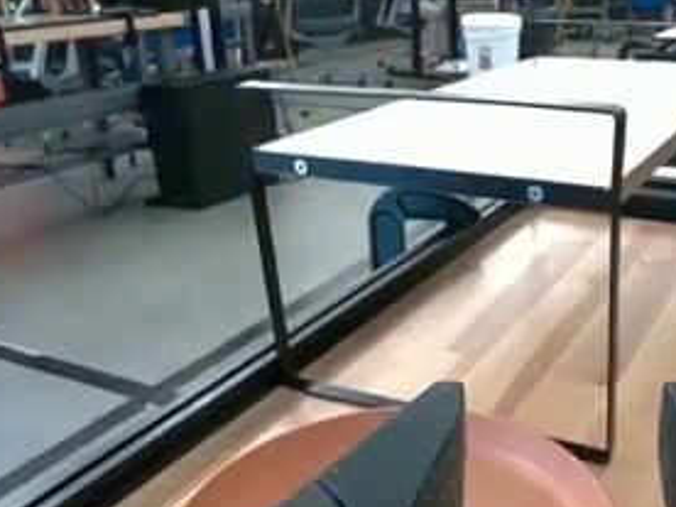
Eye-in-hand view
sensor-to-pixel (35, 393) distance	2.42 meters.
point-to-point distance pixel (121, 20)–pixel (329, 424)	3.32 meters.
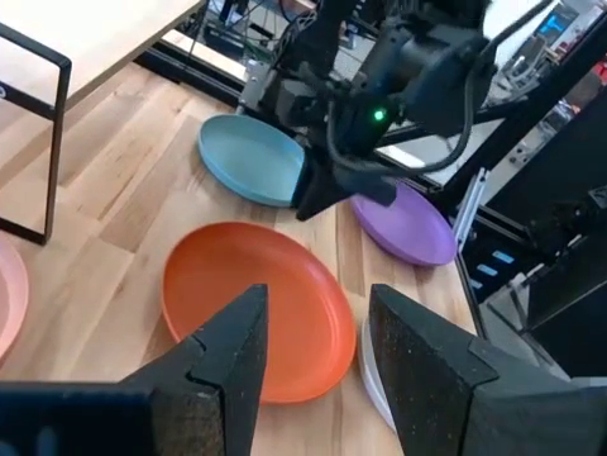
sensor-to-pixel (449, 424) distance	0.07 meters.
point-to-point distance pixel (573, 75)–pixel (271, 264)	0.58 meters.
